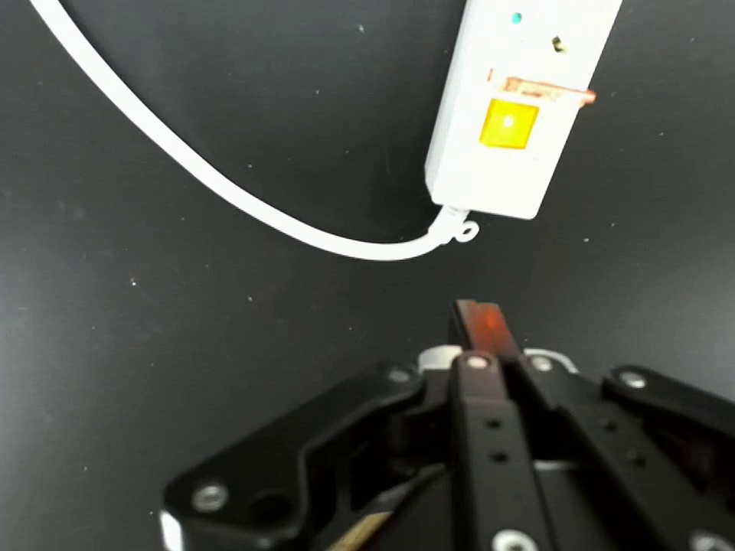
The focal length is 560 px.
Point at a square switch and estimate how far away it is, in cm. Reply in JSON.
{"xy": [510, 123], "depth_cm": 22.9}
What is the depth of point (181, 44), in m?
0.247
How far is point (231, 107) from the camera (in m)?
0.263
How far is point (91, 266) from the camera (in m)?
0.313
